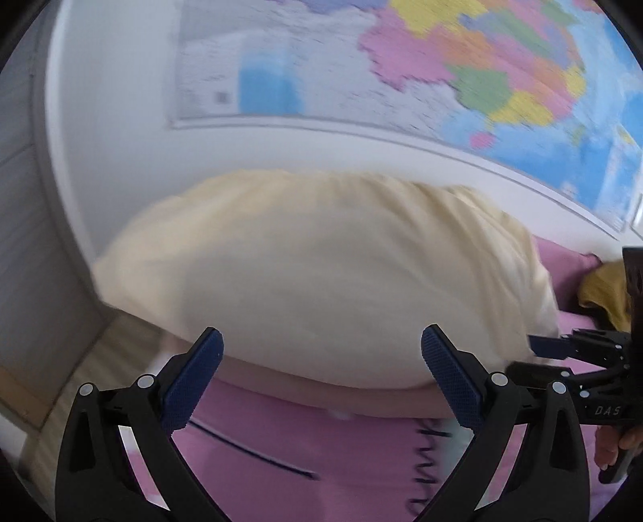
Query: If I'm looking through this camera, how far away is the spot at (354,180)?
Result: 10 inches
Query: Farther one, the spot at (241,81) or the spot at (365,380)?
Result: The spot at (241,81)
Query: The spot at (228,337) — depth?
Result: 6 inches
Query: Can you tell if the spot at (154,95) is more than 8 inches away from the camera? Answer yes or no.
Result: Yes
Query: Tell me the distance between the spot at (352,352) and the spot at (154,95).
Result: 21 inches
Query: Checking: how far is the spot at (414,330) from my camera right now?
Result: 6 inches
